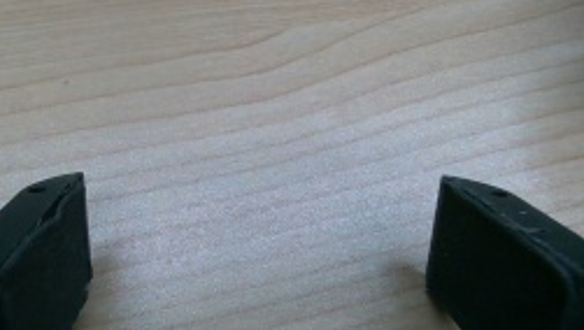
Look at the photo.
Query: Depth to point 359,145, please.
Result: 12.7 cm
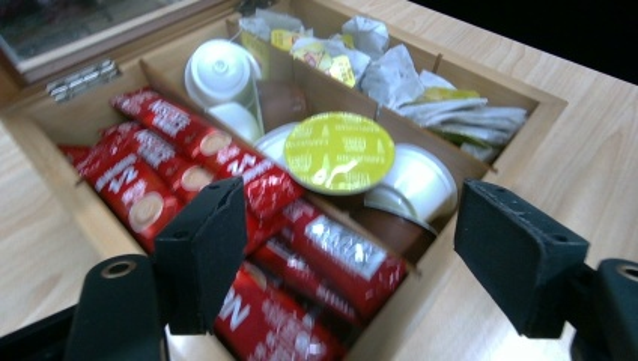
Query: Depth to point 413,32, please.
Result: 37.4 cm
